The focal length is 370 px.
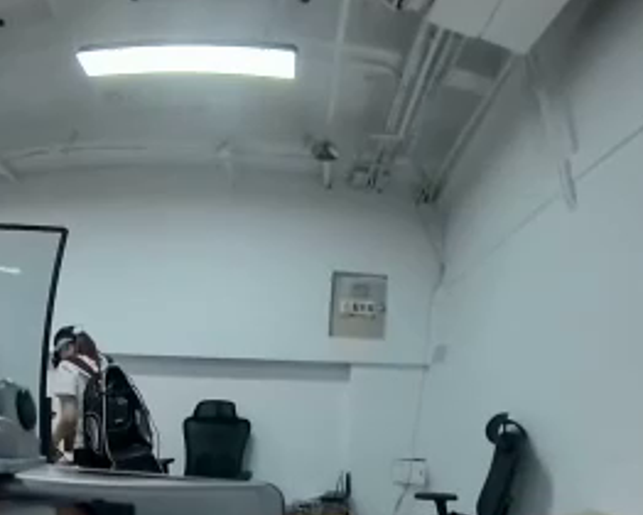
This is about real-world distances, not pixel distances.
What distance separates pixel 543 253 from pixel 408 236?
1.82 metres

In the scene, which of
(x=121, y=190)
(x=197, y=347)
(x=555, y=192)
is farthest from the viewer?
(x=121, y=190)

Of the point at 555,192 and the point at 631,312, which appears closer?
the point at 631,312

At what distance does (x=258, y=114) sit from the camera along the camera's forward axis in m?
3.19

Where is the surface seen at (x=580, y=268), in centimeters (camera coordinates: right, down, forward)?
(105.7, -0.9, 130.6)

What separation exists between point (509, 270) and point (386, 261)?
1.45 metres

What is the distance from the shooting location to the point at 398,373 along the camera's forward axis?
9.869 ft

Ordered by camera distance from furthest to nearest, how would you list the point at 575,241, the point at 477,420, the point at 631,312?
the point at 477,420, the point at 575,241, the point at 631,312

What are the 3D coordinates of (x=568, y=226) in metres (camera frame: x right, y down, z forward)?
(1.076, -0.197, 1.447)

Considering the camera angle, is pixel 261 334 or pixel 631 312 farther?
pixel 261 334

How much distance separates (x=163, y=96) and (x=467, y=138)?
2372 millimetres

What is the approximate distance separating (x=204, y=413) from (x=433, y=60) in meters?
2.94

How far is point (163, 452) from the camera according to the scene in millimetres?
2801

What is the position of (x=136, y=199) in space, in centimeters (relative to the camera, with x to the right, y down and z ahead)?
(-167.4, -56.3, 351.1)

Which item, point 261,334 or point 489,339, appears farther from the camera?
point 261,334

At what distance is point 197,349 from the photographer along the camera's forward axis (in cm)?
306.0

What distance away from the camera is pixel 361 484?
2.70 m

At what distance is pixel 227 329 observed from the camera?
3.11 m

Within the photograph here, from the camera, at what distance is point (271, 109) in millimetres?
3126

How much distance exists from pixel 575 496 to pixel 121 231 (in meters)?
3.85

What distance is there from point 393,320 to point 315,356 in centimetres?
74.2

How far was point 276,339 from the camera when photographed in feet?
10.11

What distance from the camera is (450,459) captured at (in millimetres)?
2314
